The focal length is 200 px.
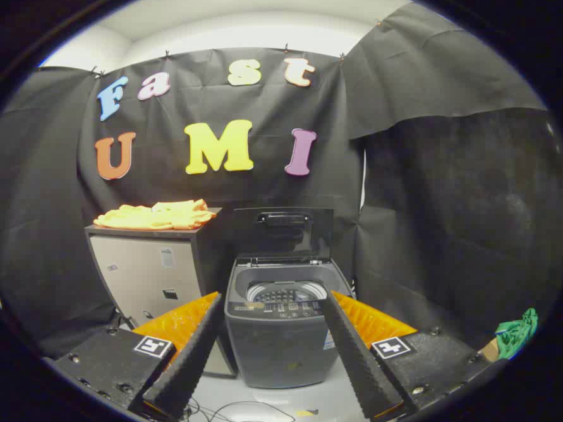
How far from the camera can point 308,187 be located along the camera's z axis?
1.115 metres

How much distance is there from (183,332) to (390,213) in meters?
0.967

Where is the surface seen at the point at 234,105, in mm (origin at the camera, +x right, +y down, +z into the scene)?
(-264, -686, 984)

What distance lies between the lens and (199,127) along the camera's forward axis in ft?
3.219

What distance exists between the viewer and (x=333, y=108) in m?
1.048

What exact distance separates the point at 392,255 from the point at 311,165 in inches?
27.15

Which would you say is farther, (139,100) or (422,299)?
(139,100)

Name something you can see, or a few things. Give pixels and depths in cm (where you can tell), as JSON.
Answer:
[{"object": "cabinet", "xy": [153, 273], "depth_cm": 42.4}, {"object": "green cloth", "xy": [518, 333]}, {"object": "drum", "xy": [286, 294]}, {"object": "small grey top-loading washing machine", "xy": [278, 340]}]

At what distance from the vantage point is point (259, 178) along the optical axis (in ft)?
3.542

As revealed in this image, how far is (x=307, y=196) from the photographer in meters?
1.118

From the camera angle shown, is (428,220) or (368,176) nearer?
(428,220)

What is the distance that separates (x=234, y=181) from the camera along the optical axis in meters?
1.066

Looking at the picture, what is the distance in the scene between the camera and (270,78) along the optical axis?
0.978 m

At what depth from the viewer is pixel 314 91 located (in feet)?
3.355

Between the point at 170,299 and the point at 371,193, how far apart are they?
1.045m

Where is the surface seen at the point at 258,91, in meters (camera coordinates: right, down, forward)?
(-0.130, -0.808, 0.990)

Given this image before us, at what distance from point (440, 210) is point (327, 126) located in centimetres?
81.1
